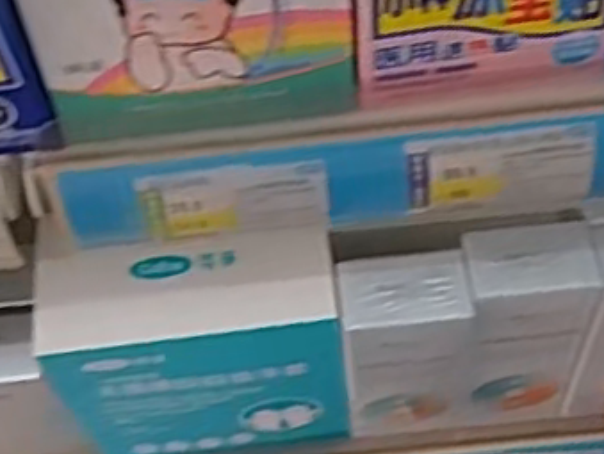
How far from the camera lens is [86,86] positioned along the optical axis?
1.077ft

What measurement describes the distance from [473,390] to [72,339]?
190 millimetres

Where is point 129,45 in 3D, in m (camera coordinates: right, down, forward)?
(-0.055, -0.058, 0.318)

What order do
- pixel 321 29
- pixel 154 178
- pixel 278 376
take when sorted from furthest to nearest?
pixel 278 376 > pixel 154 178 > pixel 321 29

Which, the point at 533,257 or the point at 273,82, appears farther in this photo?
the point at 533,257

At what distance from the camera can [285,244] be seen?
0.410 m

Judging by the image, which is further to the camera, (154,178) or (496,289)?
(496,289)

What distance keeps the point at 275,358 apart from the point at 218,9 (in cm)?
17.0

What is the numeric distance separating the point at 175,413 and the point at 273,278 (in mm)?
97

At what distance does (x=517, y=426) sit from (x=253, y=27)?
274 millimetres

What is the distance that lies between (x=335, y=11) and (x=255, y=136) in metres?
0.055

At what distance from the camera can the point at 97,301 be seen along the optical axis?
407mm

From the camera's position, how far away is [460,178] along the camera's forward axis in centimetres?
35.7

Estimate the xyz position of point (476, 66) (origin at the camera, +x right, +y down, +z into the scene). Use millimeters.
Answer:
(59, -54, 339)

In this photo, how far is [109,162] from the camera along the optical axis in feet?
1.153

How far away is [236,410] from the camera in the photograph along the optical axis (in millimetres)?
466

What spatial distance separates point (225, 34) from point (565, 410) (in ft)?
0.898

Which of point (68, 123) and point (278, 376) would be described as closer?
point (68, 123)

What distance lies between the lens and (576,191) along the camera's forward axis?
0.367m

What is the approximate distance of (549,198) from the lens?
0.371 metres

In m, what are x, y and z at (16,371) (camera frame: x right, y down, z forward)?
(-0.119, 0.060, 0.426)

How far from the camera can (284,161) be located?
1.152 feet

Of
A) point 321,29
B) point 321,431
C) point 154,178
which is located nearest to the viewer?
point 321,29
